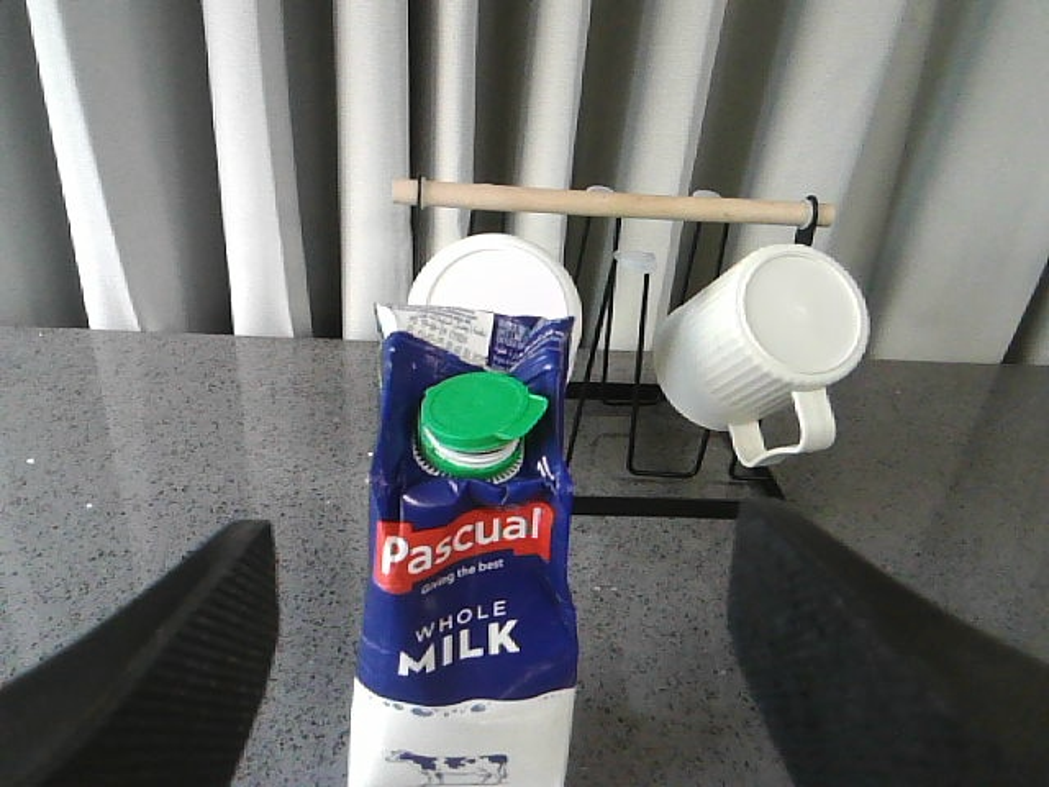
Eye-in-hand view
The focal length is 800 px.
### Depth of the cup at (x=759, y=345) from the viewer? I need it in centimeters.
38.7

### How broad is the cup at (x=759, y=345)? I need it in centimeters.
11.4

